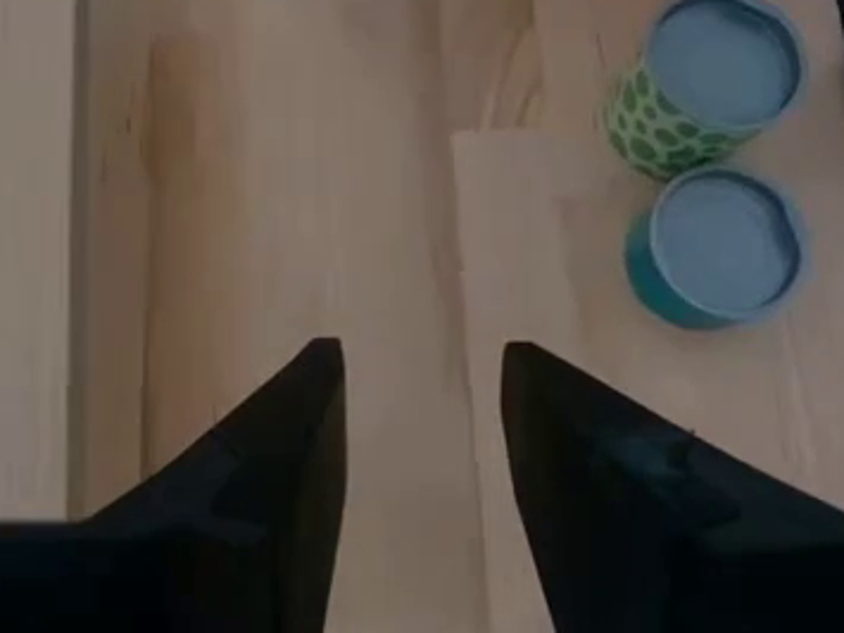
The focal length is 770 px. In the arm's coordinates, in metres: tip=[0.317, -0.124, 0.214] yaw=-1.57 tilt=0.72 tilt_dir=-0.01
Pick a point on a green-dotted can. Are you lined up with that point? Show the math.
Green-dotted can: at (712, 84)
Spot straight below the gripper: (391, 489)
Offset right in the picture ≈ 0.127 m
Offset up in the picture ≈ 0.150 m
Picture right, in the arm's axes = (cos(yaw), sin(yaw)) = (cos(-1.57), sin(-1.57)) = (0.001, -1.000)
Picture up, in the arm's axes = (-sin(yaw), cos(yaw)) = (1.000, 0.001)
Move = offset right × picture right + offset up × picture up = 0.127 × (0.001, -1.000) + 0.150 × (1.000, 0.001) = (0.150, -0.127) m
New position = tip + move = (0.317, -0.124) + (0.150, -0.127) = (0.467, -0.251) m
Length of the move = √(0.150² + (-0.127)²) = 0.197 m
Lined up (within 0.02 m)? 0.197 ≥ 0.02, so no
